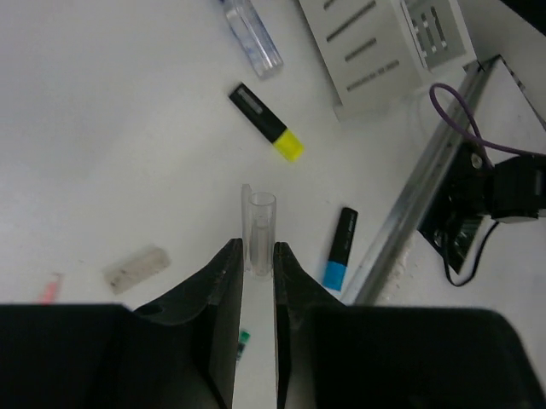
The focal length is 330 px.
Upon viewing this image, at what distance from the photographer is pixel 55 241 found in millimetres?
288

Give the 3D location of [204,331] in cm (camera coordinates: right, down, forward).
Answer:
(-1.3, 2.4, 6.5)

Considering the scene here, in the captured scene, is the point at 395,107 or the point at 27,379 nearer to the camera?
the point at 27,379

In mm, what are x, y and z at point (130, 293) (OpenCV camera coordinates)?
(-131, 79, 314)

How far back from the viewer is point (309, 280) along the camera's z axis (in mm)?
97

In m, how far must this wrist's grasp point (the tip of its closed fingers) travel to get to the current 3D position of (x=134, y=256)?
0.209

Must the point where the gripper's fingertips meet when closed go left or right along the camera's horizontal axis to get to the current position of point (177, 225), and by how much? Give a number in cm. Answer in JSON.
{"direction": "left", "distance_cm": 8.8}

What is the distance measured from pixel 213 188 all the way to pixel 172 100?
0.326 ft

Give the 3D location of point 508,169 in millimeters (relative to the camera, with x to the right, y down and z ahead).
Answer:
(316, -53, 437)

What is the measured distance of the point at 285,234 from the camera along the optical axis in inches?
15.49

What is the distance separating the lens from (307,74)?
418 millimetres

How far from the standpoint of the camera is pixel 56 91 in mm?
293

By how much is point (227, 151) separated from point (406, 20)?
0.218m

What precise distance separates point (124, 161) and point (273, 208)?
237 millimetres

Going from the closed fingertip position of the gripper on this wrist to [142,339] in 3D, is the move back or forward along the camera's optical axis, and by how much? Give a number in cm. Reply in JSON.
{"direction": "back", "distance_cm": 10.7}

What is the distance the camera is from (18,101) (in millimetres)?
280

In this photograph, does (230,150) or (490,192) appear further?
(490,192)

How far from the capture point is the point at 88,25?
30.7cm

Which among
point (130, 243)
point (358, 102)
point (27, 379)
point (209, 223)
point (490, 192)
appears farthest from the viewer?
point (490, 192)

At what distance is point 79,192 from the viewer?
0.977ft

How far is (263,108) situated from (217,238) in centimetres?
15.2

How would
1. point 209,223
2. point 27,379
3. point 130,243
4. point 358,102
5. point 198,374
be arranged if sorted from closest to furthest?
point 27,379 < point 198,374 < point 130,243 < point 209,223 < point 358,102

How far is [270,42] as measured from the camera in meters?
0.364

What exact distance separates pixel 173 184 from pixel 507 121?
62.7 cm

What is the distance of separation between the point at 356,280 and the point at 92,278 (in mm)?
310

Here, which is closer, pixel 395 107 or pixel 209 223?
pixel 209 223

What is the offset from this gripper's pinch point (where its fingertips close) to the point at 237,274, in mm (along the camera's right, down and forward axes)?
(-6, 7, -28)
